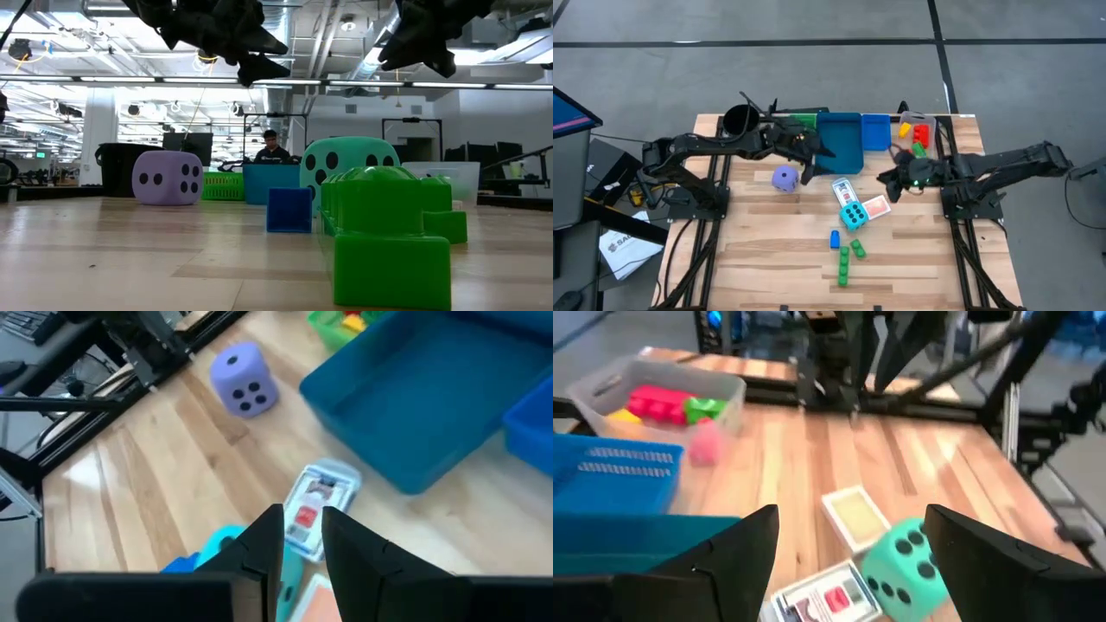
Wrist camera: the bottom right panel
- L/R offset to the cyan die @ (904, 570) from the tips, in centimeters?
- right by 6 cm
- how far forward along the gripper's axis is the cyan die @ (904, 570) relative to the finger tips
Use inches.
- approximately 4 in
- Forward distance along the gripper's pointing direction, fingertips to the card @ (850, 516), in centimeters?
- approximately 23 cm
